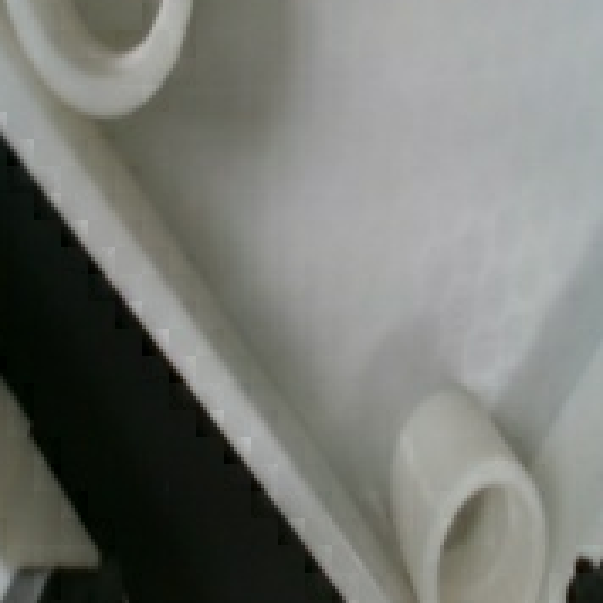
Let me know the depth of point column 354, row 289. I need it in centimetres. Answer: About 14.0 centimetres
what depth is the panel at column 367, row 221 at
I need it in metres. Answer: About 0.138 metres
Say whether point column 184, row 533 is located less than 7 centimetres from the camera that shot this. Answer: Nope
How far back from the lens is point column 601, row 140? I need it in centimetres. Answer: About 14.7 centimetres
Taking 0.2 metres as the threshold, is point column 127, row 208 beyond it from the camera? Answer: Nope
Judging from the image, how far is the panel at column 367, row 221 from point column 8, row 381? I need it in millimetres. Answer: About 90 millimetres
